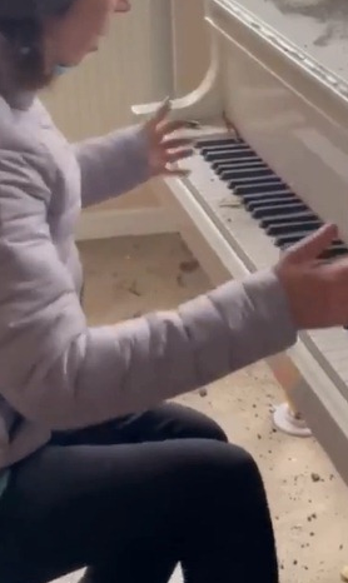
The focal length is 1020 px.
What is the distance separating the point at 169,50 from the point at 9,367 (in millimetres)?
1879

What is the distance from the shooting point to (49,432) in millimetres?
1072

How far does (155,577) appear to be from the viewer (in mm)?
1260

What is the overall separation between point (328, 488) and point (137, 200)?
122 centimetres

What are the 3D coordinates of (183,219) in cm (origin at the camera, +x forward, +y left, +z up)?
(157, -1, 11)

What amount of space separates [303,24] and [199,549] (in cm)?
70

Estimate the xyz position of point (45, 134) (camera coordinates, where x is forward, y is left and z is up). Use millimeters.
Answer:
(1022, 129, 157)

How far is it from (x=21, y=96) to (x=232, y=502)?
472 mm

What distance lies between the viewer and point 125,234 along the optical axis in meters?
2.86

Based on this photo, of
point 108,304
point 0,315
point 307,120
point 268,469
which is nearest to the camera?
point 0,315

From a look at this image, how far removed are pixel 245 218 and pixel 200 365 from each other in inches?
20.8

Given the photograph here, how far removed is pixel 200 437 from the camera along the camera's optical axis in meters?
1.27

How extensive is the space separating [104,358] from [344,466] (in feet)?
0.92

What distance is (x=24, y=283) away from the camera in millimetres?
875

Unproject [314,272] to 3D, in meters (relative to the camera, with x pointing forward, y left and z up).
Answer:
(0.95, -0.13, 0.02)

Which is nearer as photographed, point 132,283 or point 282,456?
point 282,456

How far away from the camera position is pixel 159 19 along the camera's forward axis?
2.60 m

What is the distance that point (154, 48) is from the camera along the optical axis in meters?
2.63

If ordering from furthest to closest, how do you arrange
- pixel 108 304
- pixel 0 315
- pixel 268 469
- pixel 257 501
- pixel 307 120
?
pixel 108 304
pixel 268 469
pixel 307 120
pixel 257 501
pixel 0 315

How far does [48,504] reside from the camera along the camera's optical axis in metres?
1.03

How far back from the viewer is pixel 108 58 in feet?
8.55

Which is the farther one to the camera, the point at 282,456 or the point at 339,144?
the point at 282,456

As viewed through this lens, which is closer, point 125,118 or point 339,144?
point 339,144
